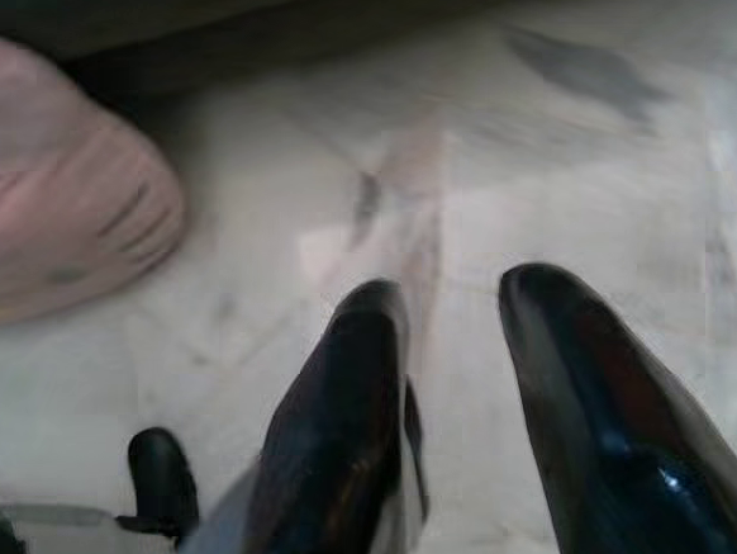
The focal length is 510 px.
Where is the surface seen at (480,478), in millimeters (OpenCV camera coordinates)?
(134, 240, 605)

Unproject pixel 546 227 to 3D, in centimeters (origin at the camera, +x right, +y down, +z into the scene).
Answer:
(21.8, -6.1, 61.5)

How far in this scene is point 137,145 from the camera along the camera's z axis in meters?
0.505

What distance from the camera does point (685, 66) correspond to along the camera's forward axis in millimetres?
706

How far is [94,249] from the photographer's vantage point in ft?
1.717

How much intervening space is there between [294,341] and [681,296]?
1.548 ft

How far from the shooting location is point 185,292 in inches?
26.05

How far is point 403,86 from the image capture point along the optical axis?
754mm

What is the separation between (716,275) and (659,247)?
7.3 centimetres

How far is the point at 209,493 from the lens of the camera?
637mm

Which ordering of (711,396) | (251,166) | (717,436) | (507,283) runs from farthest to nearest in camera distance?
(251,166), (711,396), (507,283), (717,436)

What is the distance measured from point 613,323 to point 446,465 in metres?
0.585

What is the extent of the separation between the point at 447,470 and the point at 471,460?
0.031 m

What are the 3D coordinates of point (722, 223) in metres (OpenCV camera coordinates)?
(0.424, -0.064, 0.592)

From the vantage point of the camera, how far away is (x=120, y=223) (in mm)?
519

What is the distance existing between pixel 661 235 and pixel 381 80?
0.449m

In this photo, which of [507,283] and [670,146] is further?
[670,146]

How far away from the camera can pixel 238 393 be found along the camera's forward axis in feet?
2.103

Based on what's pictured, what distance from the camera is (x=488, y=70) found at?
2.448 ft

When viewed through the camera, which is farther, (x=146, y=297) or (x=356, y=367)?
(x=146, y=297)

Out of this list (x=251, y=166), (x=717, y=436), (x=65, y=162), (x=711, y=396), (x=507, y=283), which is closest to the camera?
(x=717, y=436)

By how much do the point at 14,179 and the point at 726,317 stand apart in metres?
0.742

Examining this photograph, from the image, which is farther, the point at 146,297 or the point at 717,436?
the point at 146,297
